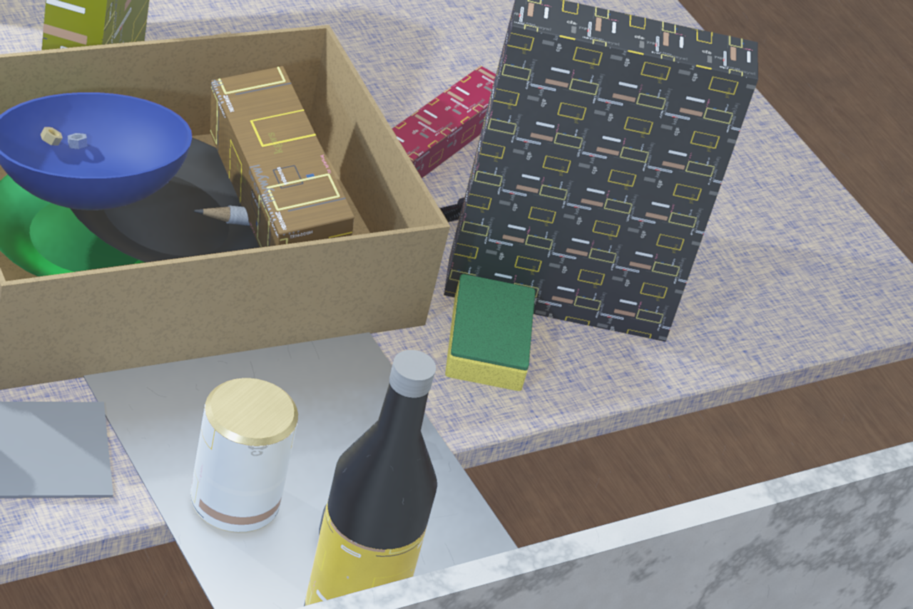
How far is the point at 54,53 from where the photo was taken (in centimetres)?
203.9

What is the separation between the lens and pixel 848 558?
167.4 centimetres

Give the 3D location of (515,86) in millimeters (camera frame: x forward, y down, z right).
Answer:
(1916, -187, 50)

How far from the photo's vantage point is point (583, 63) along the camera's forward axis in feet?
6.213

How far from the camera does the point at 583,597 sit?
1530 mm

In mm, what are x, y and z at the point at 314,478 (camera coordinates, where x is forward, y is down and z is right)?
(1873, 145, -119)

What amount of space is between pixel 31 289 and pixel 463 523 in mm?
405

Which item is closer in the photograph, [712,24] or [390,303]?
[390,303]

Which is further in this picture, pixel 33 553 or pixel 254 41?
pixel 254 41

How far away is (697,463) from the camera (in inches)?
115.94

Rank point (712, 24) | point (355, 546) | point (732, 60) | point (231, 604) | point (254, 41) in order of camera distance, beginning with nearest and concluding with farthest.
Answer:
point (355, 546)
point (231, 604)
point (732, 60)
point (254, 41)
point (712, 24)

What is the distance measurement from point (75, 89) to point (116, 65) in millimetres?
45

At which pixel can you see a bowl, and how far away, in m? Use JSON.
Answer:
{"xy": [108, 151], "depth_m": 2.016}

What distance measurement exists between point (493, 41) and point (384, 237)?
520mm

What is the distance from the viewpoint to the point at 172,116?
6.548 ft

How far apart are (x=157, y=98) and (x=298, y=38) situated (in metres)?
0.146

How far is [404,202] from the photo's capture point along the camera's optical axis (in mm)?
2037

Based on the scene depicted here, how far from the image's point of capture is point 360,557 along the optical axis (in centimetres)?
163.3
